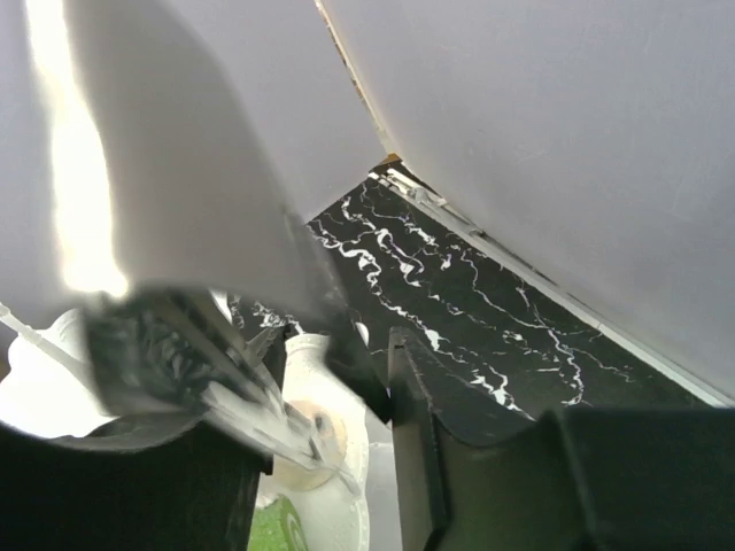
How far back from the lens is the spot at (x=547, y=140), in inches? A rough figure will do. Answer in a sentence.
From the lens, the spot at (x=547, y=140) is about 15 inches away.
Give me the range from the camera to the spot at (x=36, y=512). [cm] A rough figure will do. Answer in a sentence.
The z-distance from the camera to the spot at (x=36, y=512) is 4 centimetres.
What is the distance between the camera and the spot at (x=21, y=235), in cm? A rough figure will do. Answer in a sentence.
The distance from the camera to the spot at (x=21, y=235) is 57 centimetres.
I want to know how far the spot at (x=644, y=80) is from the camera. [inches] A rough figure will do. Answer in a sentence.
The spot at (x=644, y=80) lies at roughly 10 inches from the camera.
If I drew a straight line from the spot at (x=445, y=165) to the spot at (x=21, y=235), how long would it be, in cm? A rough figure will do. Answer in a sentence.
The distance separating the spot at (x=445, y=165) and the spot at (x=21, y=235) is roughly 51 centimetres.
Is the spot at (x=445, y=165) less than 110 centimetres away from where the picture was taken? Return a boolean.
true
